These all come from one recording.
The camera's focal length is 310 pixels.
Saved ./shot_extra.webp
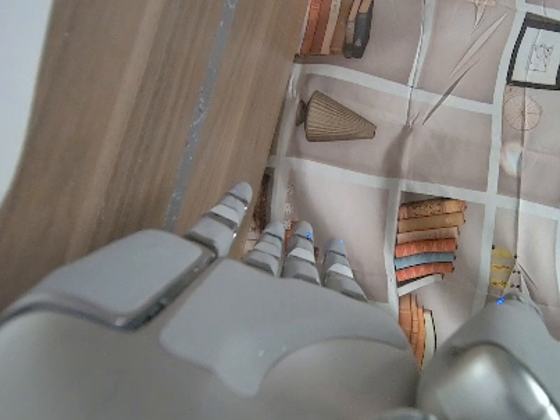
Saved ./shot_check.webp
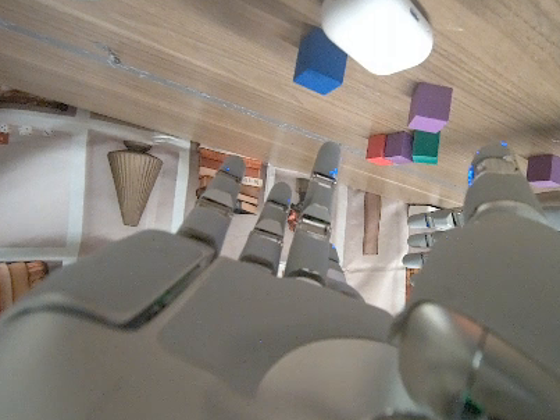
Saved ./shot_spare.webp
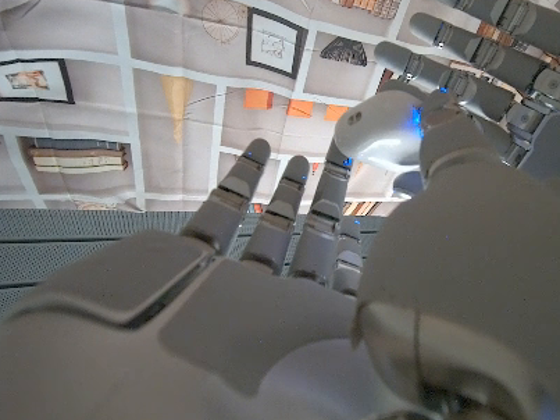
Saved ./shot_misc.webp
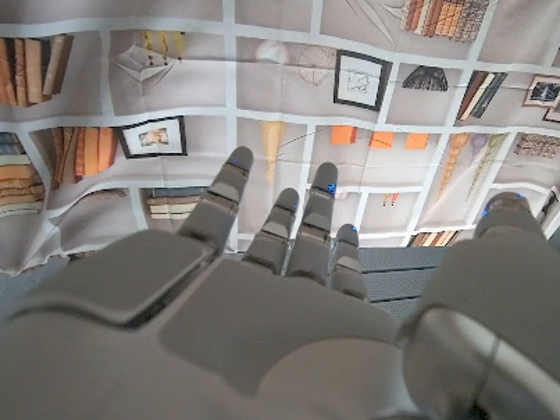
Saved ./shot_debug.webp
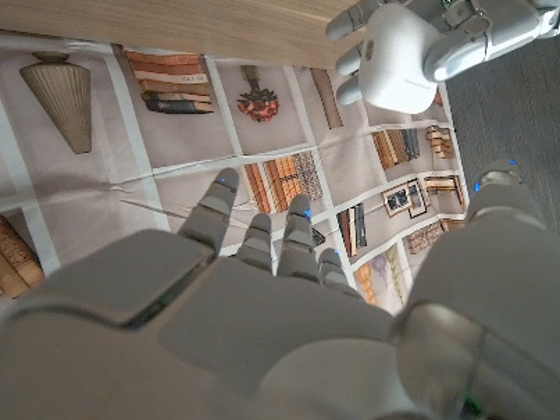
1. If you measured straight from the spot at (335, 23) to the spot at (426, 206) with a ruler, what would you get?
78.7 cm
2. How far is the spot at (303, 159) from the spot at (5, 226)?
49.0 cm
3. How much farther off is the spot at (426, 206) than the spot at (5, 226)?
42.2 cm
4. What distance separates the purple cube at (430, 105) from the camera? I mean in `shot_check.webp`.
21.3 cm
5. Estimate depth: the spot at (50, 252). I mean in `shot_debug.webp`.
48.5 cm
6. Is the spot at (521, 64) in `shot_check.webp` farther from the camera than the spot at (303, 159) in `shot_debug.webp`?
no
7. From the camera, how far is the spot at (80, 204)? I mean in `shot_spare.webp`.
78.7 cm
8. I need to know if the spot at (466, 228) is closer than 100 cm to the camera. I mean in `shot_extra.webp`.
yes
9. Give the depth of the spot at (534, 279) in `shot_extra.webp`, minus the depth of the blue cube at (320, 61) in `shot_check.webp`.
23.3 cm
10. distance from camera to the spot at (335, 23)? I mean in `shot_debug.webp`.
24.4 cm
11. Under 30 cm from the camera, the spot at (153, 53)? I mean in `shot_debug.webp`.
no
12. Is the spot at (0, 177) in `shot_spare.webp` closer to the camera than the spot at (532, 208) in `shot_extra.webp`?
no
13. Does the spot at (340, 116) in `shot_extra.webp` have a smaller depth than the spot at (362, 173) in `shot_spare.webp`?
yes
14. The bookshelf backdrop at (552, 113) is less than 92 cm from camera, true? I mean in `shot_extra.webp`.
yes
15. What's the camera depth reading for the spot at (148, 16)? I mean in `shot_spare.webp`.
53.5 cm
